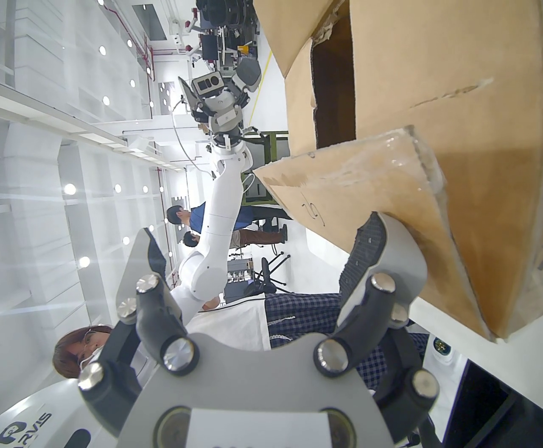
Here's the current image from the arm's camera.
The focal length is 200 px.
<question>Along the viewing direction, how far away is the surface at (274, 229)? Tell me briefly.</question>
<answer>Seen from the camera, the surface at (274, 229) lies at a depth of 3.0 metres.</answer>
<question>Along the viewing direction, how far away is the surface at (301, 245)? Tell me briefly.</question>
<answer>Seen from the camera, the surface at (301, 245) lies at a depth of 2.5 metres.</answer>
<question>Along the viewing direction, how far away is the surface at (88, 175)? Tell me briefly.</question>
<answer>Seen from the camera, the surface at (88, 175) lies at a depth of 4.2 metres.</answer>
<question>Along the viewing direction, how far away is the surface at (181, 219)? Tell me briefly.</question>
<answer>Seen from the camera, the surface at (181, 219) lies at a depth of 1.9 metres.</answer>
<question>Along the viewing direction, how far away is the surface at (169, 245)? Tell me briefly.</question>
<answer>Seen from the camera, the surface at (169, 245) lies at a depth of 6.5 metres.</answer>
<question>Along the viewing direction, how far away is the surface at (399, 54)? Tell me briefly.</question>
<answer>Seen from the camera, the surface at (399, 54) lies at a depth of 0.1 metres.</answer>
